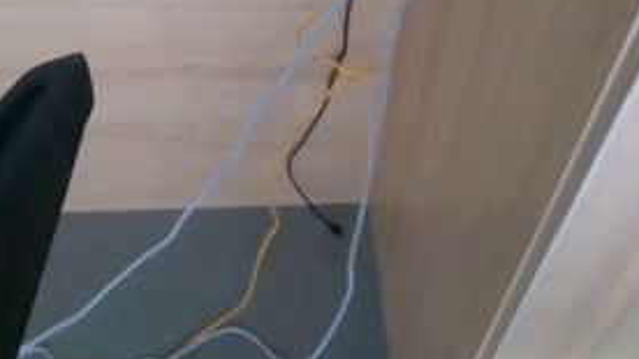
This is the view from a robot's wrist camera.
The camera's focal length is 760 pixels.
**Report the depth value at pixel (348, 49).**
1064 mm

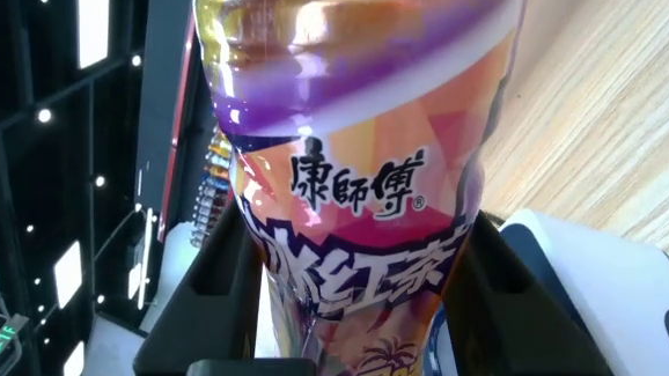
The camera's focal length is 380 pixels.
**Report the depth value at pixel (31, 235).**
2936 mm

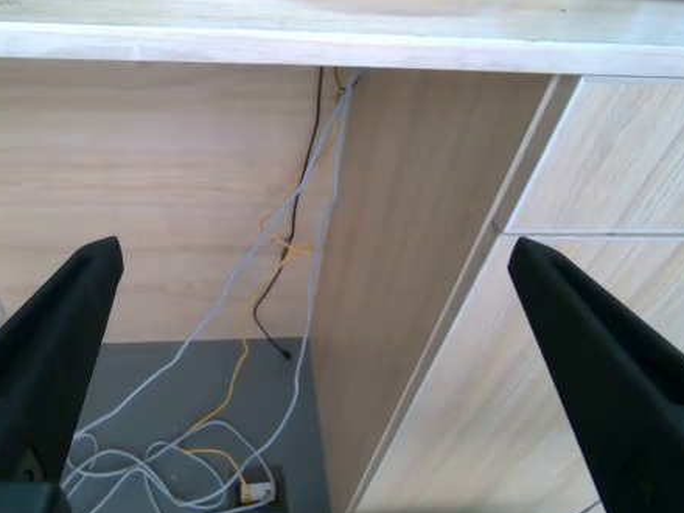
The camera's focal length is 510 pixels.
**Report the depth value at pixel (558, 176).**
415 mm

